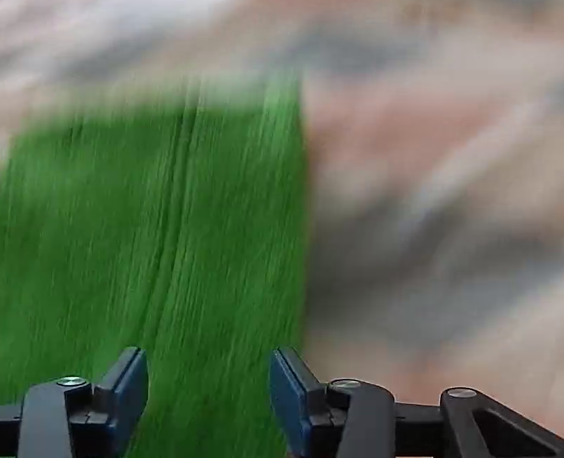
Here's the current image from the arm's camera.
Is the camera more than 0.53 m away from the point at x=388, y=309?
no
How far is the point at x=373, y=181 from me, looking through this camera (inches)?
12.5 in
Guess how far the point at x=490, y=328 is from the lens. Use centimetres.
22.7 cm
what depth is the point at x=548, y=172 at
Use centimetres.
30.6 cm
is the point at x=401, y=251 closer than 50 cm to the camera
yes
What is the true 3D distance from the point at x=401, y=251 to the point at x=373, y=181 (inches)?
2.3 in
